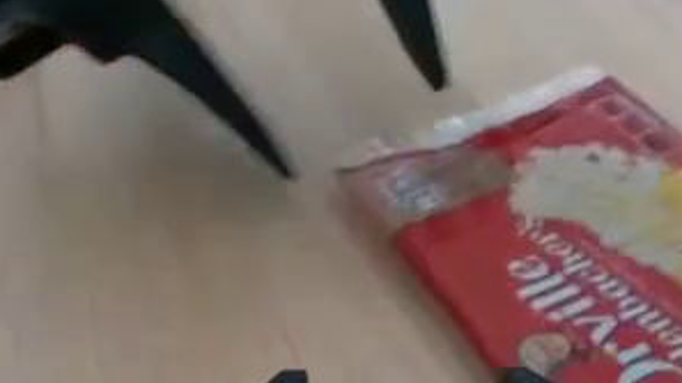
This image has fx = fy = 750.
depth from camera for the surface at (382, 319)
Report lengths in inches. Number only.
7
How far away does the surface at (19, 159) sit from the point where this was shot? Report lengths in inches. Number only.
9
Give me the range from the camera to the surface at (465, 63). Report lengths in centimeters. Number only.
27
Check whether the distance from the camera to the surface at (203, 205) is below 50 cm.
yes
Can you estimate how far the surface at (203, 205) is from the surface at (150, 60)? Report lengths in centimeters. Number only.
4
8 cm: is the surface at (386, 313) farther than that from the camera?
yes
